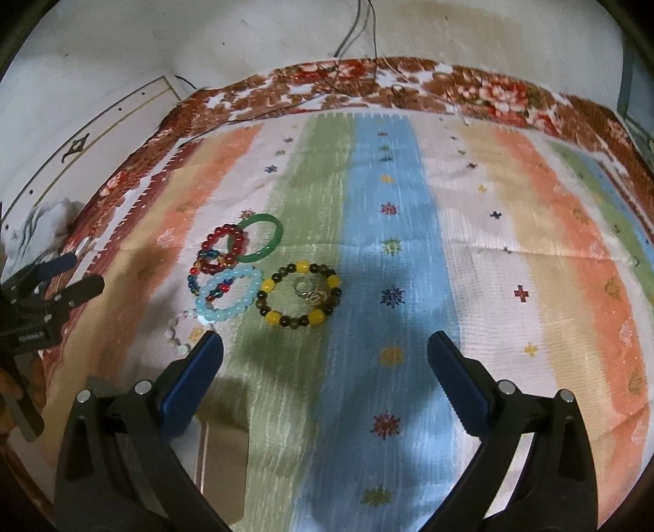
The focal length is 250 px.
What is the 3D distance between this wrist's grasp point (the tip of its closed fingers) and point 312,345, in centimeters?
8.8

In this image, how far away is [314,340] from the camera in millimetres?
213

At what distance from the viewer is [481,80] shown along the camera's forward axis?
0.52 meters

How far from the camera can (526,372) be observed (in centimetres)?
15.4

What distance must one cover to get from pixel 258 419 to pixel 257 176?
354 millimetres

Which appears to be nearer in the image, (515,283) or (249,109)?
(515,283)

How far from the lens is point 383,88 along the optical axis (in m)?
0.60

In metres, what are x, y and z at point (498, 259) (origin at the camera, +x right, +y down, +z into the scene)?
(0.188, -0.006, 0.230)

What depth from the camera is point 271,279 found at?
25.4 centimetres

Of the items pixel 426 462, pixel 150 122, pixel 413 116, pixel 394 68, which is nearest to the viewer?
pixel 426 462

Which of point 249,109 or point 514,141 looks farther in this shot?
point 249,109

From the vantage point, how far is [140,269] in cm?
29.9

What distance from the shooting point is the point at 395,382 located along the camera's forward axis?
0.582 ft

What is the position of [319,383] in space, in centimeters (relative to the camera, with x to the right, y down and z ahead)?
(-0.6, 9.6, 18.8)

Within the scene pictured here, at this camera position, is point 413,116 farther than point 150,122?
No

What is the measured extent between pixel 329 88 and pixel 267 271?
2.191 feet

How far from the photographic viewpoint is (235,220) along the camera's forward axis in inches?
12.91

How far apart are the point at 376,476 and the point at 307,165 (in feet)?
1.36

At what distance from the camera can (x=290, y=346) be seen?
21.2 centimetres

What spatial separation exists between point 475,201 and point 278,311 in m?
0.28

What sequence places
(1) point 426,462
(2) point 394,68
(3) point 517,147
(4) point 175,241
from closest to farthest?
(1) point 426,462, (4) point 175,241, (3) point 517,147, (2) point 394,68

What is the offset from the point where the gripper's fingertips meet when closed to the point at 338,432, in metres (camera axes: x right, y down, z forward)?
(0.007, 0.090, 0.030)

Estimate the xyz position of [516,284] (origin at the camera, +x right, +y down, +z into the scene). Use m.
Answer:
(0.198, 0.021, 0.208)

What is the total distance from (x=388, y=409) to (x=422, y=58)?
975 mm

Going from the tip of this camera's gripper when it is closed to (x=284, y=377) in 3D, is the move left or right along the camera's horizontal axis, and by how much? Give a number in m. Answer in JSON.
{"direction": "left", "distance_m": 0.037}

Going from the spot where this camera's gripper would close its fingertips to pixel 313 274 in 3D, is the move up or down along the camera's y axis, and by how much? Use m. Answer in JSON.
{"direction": "up", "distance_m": 0.027}

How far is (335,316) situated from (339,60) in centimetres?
94.5
